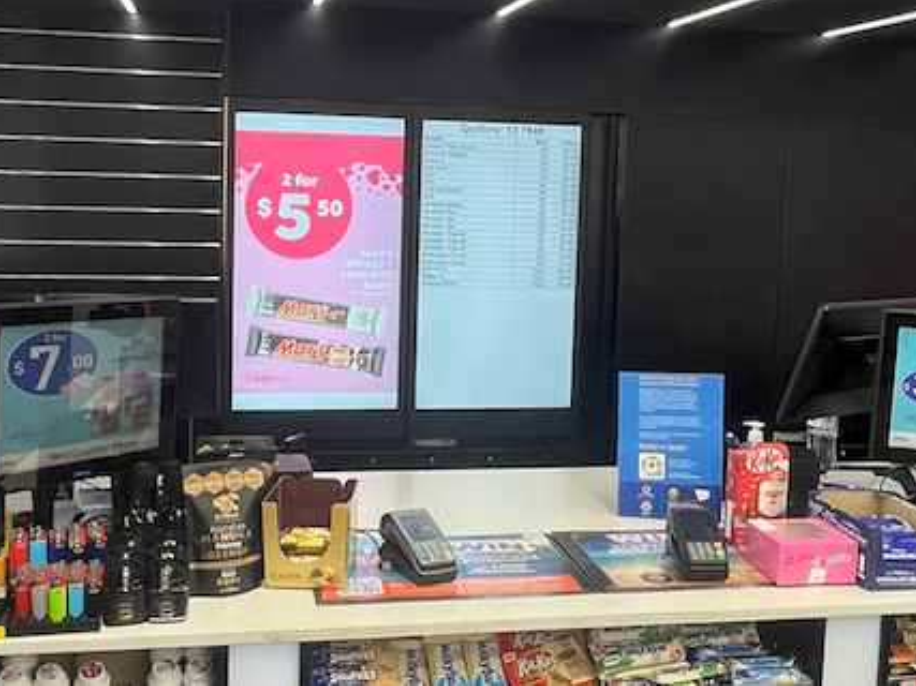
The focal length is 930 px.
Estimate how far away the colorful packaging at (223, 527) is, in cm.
185.4
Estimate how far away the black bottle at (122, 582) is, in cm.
172.9
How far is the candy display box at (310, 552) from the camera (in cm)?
187.0
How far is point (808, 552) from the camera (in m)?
1.97
